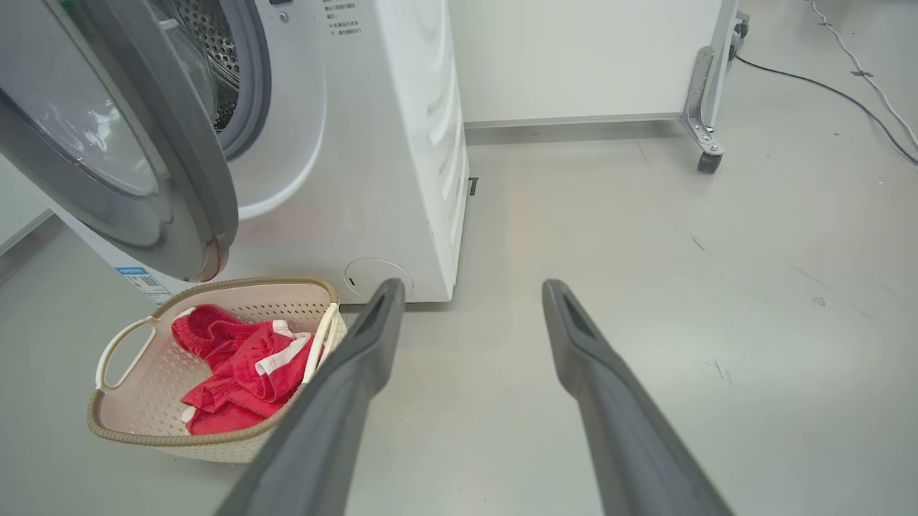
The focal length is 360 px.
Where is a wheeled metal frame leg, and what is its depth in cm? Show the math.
Location: (712, 149)
Edge pixels: (695, 63), (705, 171)
Apparent span = sqrt((705 - 695)^2 + (171 - 63)^2) = 108 px
Actual span ≈ 24.9 cm
Distance = focal length * actual span / apparent span = 360 * 24.9 / 108 = 83.0 cm
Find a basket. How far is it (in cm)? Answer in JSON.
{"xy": [138, 407], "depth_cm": 42.9}
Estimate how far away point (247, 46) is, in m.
0.335
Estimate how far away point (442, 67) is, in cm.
55.8
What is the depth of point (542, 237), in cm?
70.8
